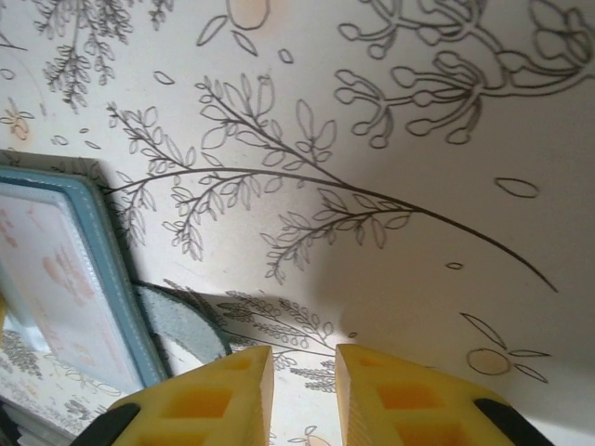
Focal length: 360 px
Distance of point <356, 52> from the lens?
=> 0.063 m
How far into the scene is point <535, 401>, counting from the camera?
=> 0.080 m
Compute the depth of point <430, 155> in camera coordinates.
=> 0.066 m
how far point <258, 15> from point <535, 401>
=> 0.100 m
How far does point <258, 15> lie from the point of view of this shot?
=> 0.068 m
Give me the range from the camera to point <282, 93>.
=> 0.073 m
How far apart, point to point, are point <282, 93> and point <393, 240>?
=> 0.038 m
